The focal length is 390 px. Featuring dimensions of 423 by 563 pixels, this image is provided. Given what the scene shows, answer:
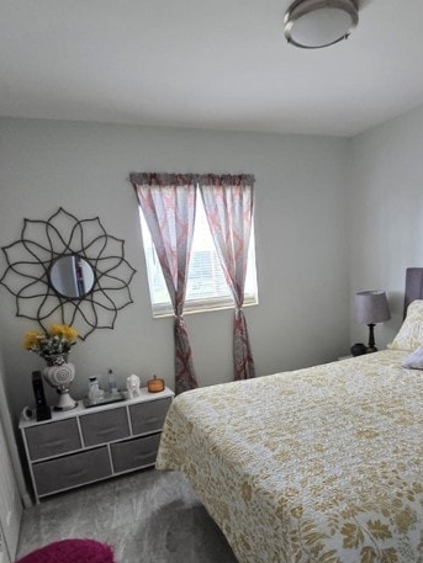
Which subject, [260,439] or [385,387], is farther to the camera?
[385,387]

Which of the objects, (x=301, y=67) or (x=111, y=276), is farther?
(x=111, y=276)

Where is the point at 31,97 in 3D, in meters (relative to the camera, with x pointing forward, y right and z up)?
(2.65, -1.06, 1.04)

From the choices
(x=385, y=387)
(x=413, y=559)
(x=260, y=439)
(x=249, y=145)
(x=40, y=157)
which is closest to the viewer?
(x=413, y=559)

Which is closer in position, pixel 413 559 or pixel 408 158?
pixel 413 559

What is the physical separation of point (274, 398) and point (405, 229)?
6.87ft

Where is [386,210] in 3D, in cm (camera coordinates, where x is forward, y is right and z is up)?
(354, 156, 59)

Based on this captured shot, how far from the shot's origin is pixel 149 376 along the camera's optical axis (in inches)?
126

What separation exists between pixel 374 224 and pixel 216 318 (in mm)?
1696

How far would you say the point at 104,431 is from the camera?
104 inches

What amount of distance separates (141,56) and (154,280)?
1541 mm

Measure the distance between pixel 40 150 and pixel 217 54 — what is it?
143 centimetres

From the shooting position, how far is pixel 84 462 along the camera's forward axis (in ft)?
8.44

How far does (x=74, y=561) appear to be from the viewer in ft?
3.93

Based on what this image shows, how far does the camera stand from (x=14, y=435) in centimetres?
257

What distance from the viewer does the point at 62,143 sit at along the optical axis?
3.05 m

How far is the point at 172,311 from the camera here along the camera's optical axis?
3327 mm

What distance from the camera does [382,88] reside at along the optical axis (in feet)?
9.29

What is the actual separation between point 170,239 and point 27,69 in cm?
137

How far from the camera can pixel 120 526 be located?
2.11 metres

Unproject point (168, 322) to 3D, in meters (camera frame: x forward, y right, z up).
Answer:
(3.29, -0.35, -0.37)

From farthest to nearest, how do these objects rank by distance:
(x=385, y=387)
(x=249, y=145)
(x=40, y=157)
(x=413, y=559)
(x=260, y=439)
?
1. (x=249, y=145)
2. (x=40, y=157)
3. (x=385, y=387)
4. (x=260, y=439)
5. (x=413, y=559)

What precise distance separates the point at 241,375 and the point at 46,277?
5.80ft
